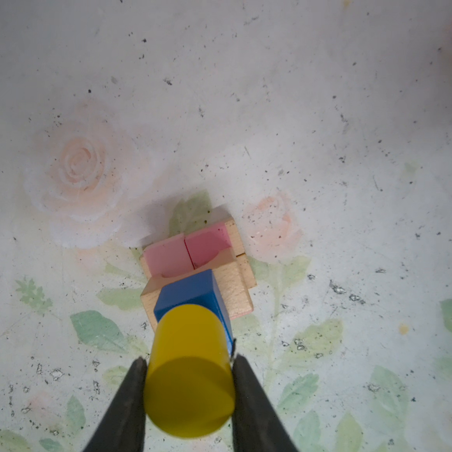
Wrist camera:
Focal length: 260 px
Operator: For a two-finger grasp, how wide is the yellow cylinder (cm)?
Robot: 2.6 centimetres
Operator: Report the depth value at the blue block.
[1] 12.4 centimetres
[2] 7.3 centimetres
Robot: [1]
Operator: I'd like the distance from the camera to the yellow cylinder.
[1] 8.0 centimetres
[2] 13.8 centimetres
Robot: [1]
